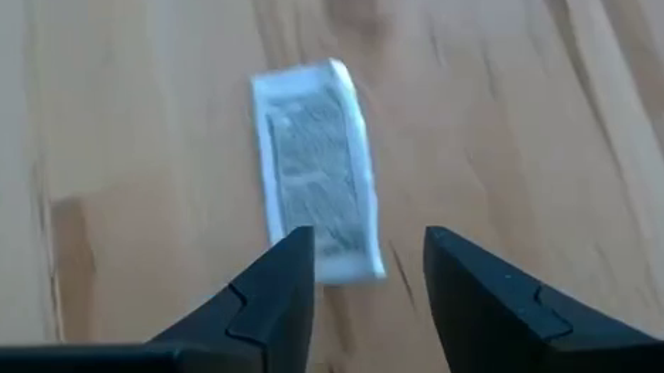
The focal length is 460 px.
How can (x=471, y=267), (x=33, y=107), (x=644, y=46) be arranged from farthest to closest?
1. (x=33, y=107)
2. (x=644, y=46)
3. (x=471, y=267)

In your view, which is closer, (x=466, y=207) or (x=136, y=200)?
(x=466, y=207)

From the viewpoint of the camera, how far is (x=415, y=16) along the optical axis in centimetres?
14.7

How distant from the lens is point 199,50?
163 mm

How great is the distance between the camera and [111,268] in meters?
0.160

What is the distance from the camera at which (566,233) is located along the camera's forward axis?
0.131 meters

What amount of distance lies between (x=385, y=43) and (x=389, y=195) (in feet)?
0.163

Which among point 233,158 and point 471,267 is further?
point 233,158

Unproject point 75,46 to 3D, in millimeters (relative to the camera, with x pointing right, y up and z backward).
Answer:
(-99, 54, -175)

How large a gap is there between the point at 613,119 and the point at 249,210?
11.3cm

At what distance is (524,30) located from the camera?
140 mm

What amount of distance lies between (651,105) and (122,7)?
0.182 metres

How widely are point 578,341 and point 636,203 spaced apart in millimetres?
90

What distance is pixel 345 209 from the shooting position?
5.70 inches

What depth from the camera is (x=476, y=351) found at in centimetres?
7.9

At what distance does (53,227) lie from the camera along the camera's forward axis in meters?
0.167

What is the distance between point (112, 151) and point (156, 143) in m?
0.018

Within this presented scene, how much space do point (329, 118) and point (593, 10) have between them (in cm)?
8.6

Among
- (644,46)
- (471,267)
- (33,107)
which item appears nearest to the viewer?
(471,267)

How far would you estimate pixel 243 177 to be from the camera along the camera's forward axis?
15.3 cm

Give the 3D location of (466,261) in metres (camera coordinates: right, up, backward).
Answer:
(0.025, -0.014, -0.085)

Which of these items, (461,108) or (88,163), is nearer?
(461,108)

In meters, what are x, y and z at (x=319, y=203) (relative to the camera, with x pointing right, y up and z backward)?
(-0.004, -0.005, -0.146)
